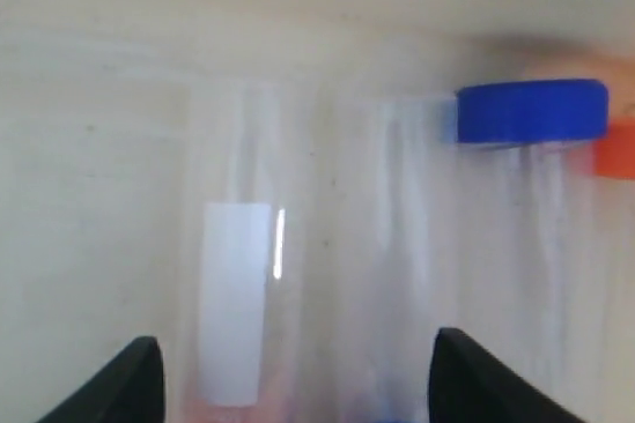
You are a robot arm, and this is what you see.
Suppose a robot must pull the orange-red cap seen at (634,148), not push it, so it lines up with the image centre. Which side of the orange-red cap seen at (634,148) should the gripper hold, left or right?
left

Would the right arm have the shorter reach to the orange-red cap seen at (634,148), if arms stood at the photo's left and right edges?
yes

